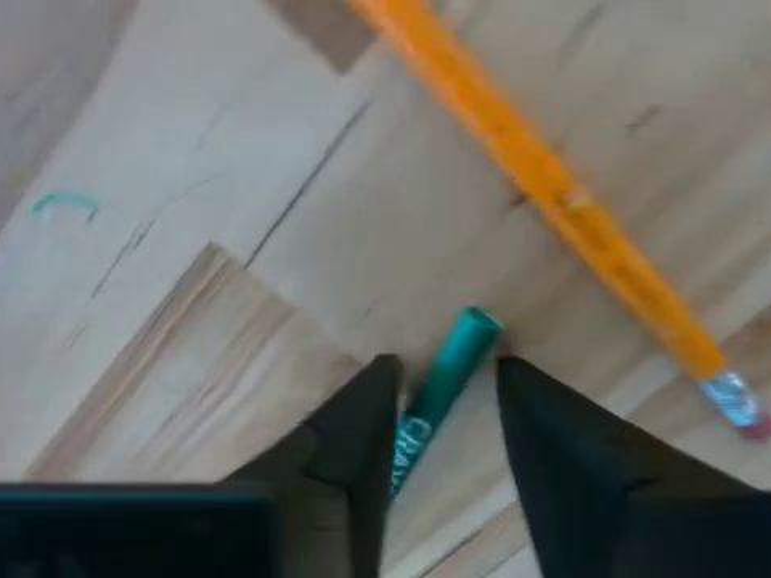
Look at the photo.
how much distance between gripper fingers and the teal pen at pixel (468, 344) approx 2.7 centimeters
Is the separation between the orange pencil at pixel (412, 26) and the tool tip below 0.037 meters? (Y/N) N
